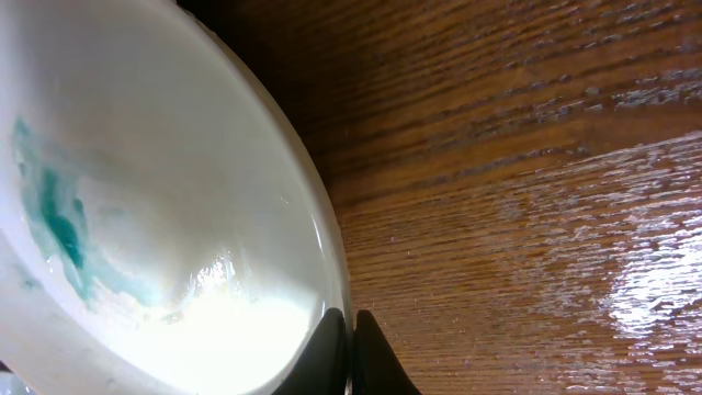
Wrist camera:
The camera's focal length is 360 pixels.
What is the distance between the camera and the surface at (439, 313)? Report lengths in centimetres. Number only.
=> 12.7
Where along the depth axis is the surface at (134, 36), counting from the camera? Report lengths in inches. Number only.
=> 4.5
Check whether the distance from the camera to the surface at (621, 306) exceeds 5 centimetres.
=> Yep.
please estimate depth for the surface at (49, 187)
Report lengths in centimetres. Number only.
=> 15.0
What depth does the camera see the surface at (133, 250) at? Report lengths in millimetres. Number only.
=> 144
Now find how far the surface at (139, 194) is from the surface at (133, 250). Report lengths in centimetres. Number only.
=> 2.5
